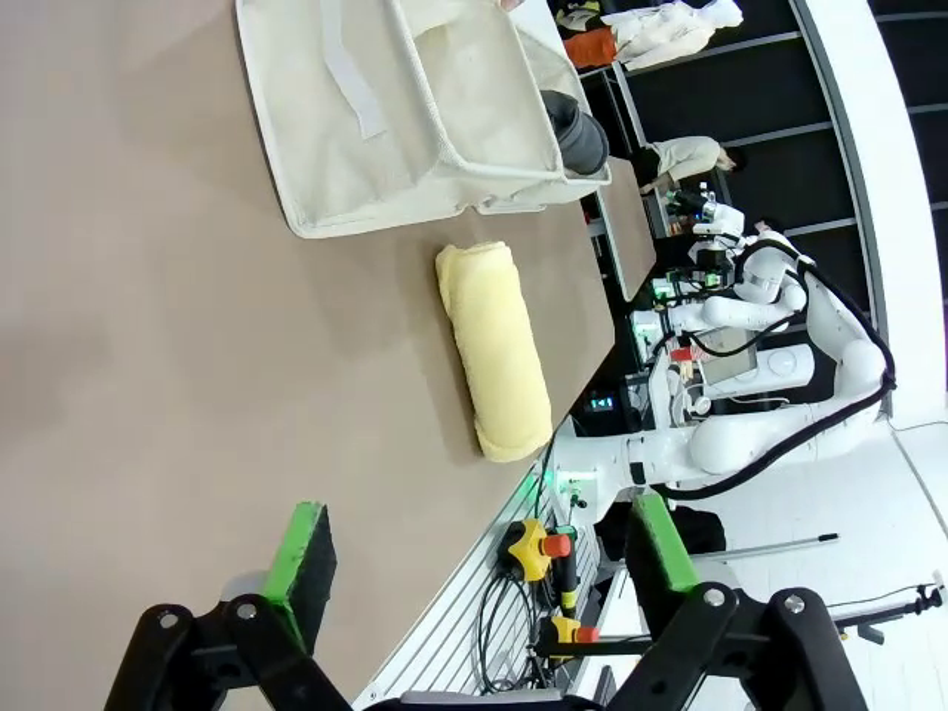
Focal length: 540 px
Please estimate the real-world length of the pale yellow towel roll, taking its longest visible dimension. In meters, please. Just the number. 0.206
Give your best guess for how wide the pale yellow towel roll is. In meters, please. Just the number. 0.069
